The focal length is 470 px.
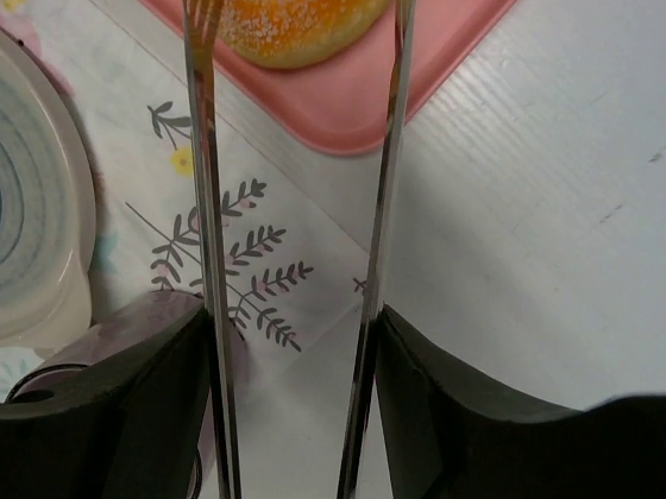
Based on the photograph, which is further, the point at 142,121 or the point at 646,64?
the point at 142,121

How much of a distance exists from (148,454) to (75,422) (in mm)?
32

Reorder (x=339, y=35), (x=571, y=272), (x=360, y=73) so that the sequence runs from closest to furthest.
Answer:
(x=339, y=35), (x=360, y=73), (x=571, y=272)

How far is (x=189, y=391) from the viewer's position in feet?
0.382

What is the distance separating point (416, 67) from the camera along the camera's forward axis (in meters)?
0.205

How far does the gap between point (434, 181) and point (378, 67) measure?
0.189 feet

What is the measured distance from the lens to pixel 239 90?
21.8 centimetres

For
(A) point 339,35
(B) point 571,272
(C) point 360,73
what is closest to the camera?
(A) point 339,35

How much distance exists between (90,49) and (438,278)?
20.2 centimetres

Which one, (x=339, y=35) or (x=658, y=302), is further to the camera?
(x=658, y=302)

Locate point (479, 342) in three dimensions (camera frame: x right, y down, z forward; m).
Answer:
(0.077, 0.049, 0.247)

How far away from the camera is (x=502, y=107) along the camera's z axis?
21.1 cm

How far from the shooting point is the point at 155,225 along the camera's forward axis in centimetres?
24.2

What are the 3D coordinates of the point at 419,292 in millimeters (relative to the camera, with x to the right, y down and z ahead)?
(44, 22, 242)

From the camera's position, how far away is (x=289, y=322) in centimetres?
25.4

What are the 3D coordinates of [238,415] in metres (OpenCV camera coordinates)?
(-0.057, 0.101, 0.278)

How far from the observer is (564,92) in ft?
0.677

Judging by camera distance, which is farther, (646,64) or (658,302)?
(658,302)

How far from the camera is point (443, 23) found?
19.9 centimetres

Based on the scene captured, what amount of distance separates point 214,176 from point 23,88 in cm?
9.9

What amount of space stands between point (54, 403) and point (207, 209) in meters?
0.176

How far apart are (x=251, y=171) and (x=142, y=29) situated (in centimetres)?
8.2

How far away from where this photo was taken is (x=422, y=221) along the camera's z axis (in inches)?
9.05
